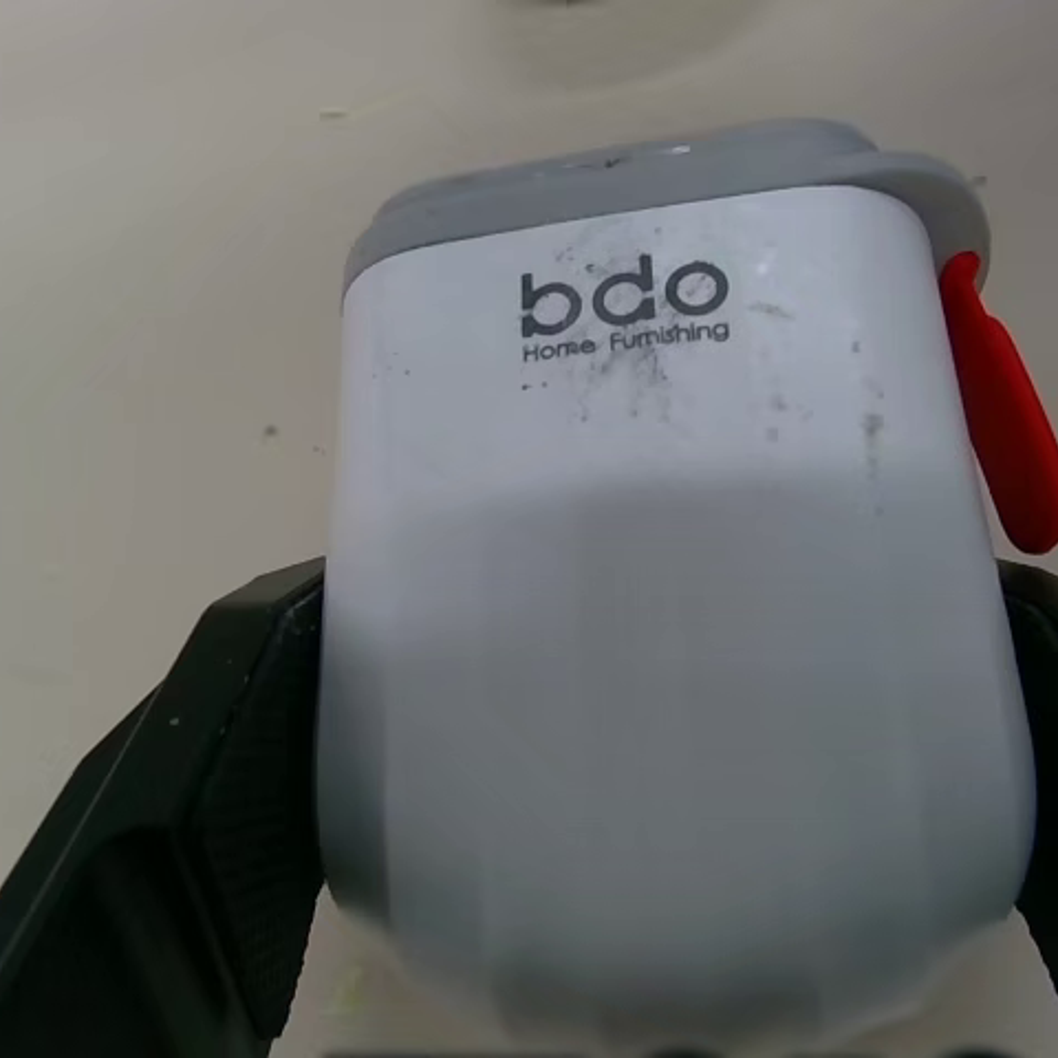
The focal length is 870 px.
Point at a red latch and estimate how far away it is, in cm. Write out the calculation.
Location: (1010, 428)
Endpoints: (948, 263), (1053, 546)
Span in the image = sqrt((1053 - 948)^2 + (546 - 263)^2) = 302 px
Physical span: about 3.2 cm
Depth = focal length * physical span / span in the image = 870 * 3.2 / 302 = 9.2 cm
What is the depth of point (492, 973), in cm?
6.7
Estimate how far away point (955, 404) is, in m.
0.08
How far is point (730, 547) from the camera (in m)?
0.07
